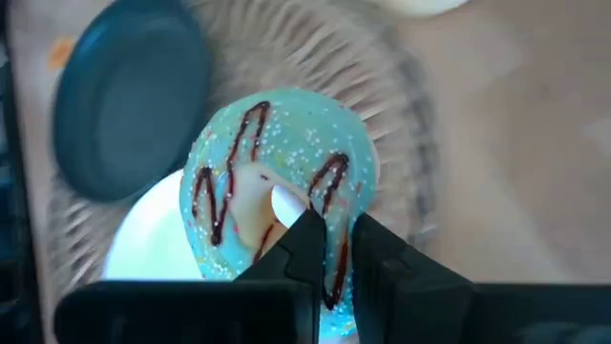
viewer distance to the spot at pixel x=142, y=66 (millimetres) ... 292
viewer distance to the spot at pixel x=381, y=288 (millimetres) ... 68
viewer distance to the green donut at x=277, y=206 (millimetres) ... 114
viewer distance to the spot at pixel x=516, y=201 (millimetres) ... 164
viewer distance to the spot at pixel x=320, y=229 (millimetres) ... 84
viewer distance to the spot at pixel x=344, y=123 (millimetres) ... 104
